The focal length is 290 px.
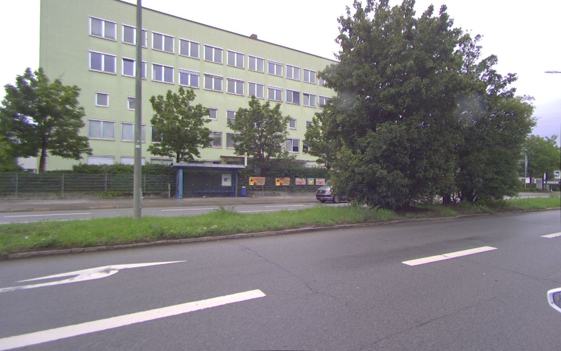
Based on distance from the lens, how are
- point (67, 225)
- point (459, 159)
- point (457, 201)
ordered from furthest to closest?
point (457, 201)
point (459, 159)
point (67, 225)

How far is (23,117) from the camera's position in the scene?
59.4 ft

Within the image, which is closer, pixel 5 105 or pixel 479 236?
pixel 479 236

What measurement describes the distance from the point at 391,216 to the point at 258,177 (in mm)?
17698

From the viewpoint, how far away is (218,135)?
4063cm

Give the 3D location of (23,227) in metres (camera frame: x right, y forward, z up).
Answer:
(-5.36, 5.95, -0.99)

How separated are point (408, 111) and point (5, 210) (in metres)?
18.0

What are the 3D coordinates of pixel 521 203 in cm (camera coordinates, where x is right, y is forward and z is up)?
(1256, 1512, -130)

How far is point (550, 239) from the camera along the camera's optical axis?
7315mm

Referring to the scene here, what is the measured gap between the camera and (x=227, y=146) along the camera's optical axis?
35.4m

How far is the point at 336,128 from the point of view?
11.7 metres

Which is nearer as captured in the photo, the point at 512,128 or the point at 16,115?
the point at 512,128

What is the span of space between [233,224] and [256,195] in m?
16.8

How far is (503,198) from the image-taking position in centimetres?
1610

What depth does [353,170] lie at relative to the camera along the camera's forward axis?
10.4 m

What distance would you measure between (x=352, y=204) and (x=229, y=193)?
15.9 meters

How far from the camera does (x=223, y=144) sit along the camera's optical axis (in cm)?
3509

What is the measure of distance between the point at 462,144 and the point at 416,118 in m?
4.77

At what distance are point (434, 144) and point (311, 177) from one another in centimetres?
1955

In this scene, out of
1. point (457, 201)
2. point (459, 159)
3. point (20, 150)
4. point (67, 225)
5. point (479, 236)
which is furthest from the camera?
point (20, 150)

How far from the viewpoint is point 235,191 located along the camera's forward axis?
79.7 ft

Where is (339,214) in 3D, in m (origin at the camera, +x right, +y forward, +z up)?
(1.77, 9.01, -1.10)

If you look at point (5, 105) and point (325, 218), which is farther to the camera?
point (5, 105)
